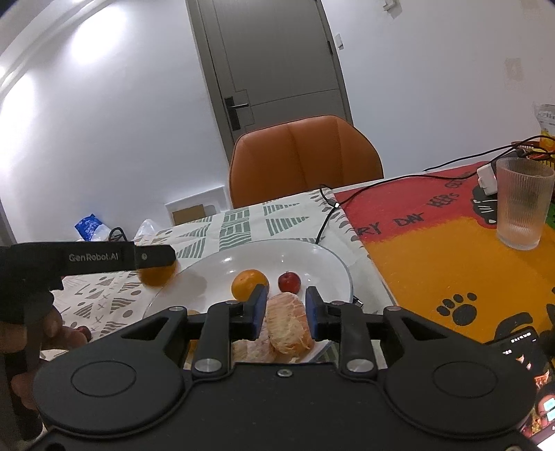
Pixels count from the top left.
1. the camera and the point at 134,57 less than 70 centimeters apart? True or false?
False.
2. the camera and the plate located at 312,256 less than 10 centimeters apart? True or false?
False.
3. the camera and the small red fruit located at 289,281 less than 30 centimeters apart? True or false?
True.
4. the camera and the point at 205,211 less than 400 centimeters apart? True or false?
True.
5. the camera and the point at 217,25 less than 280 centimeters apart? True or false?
True.
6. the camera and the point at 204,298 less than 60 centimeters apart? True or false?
True.
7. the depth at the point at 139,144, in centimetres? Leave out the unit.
157.3
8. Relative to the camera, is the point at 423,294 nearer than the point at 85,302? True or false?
True.
